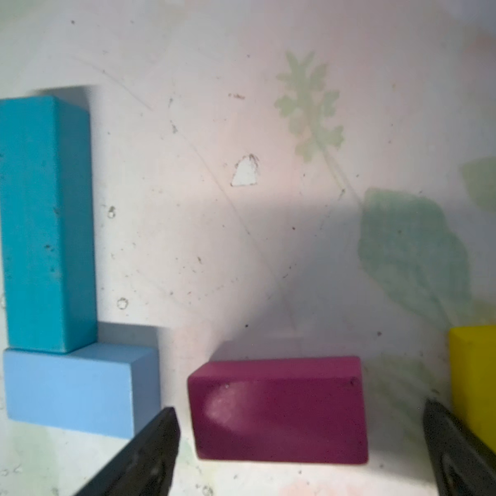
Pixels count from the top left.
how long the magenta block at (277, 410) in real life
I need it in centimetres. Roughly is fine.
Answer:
It measures roughly 6 centimetres.
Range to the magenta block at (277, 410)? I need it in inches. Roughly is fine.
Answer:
About 4 inches from the camera.
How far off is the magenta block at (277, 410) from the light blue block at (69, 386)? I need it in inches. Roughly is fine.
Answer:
It's about 3 inches.
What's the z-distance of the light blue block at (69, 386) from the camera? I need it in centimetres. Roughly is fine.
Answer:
Around 10 centimetres.
